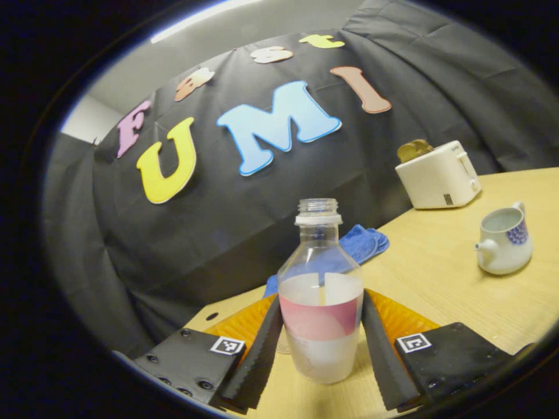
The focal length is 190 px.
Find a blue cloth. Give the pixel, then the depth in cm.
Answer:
(360,244), 44.8 cm

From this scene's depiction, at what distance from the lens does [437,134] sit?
18.98 inches

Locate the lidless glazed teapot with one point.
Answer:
[503, 240]

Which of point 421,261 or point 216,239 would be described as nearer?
point 421,261

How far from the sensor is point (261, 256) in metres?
0.584

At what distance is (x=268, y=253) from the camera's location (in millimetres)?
579

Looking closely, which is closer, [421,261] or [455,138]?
[421,261]

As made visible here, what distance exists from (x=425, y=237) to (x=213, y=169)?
66.2cm

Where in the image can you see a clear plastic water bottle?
(321, 302)

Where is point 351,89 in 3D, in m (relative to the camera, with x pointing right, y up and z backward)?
(0.244, 0.533, -0.538)

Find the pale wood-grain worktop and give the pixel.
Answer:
(468, 291)

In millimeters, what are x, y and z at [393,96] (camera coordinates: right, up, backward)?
(423, 529, -514)

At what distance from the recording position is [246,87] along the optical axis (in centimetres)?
60.1

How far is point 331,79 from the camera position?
550mm

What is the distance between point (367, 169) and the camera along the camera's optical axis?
52.7 centimetres

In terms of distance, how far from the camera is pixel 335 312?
93 millimetres

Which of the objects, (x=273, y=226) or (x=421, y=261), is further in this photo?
(x=273, y=226)

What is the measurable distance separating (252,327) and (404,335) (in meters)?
0.087

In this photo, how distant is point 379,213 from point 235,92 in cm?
76.5

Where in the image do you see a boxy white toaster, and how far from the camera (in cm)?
[438,174], 32.4 cm

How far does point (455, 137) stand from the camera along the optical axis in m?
0.463

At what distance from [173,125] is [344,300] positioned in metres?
0.908
